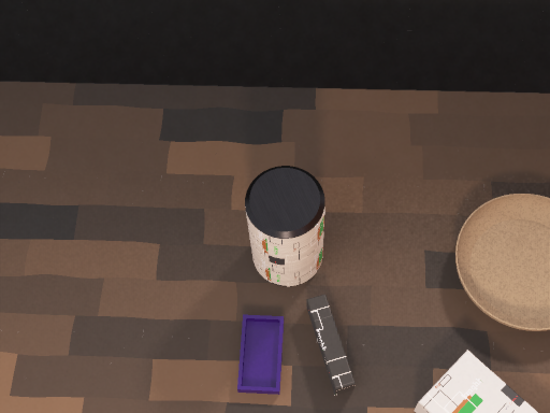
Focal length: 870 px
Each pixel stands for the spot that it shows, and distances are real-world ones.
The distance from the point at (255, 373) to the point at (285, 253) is 11.9 cm.
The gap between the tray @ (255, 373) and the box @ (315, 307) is 2.3 cm.
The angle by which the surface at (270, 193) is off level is 0 degrees.
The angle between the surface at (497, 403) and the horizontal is 0 degrees.
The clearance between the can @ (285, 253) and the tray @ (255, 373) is 3.1 cm.
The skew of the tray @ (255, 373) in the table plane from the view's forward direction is 7 degrees.
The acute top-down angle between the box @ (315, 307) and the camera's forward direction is 12 degrees.
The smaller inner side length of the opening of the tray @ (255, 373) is 3.0 cm.
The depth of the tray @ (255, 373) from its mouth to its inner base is 0.8 cm.
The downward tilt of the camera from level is 65 degrees.
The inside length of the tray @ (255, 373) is 6.1 cm.
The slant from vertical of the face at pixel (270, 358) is 90 degrees.
